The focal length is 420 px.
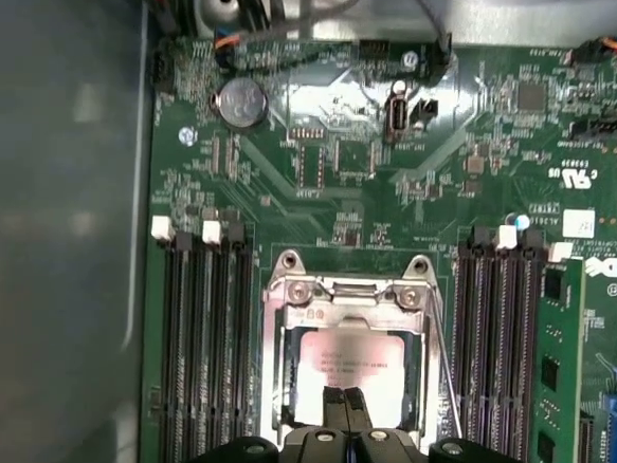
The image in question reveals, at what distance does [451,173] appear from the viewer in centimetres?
17.7

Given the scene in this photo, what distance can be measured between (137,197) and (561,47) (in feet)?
0.629

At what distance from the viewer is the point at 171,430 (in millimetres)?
182

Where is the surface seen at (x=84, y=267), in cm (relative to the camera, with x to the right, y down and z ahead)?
(-7.7, 1.3, 14.5)

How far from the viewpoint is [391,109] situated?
0.168 meters

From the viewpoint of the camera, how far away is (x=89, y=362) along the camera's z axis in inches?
5.94

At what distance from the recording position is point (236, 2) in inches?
7.72

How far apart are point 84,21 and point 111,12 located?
0.78 inches

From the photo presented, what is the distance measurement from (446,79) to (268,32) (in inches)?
3.04

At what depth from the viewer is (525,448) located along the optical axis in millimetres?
171

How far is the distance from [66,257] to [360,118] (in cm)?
12.3

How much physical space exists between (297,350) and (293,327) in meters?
0.010

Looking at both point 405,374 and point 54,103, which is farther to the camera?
point 405,374

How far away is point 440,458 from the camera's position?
0.097 metres

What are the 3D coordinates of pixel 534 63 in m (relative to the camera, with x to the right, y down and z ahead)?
(0.097, -0.072, 0.175)

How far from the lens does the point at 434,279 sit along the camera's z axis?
175 millimetres

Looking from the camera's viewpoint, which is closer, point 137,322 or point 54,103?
point 54,103

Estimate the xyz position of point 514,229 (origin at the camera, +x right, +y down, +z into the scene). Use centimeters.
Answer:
(7.9, -0.1, 15.8)

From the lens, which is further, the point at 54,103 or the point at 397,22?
the point at 397,22

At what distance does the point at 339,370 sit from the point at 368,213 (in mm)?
67

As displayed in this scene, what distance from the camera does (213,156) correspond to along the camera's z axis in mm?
183
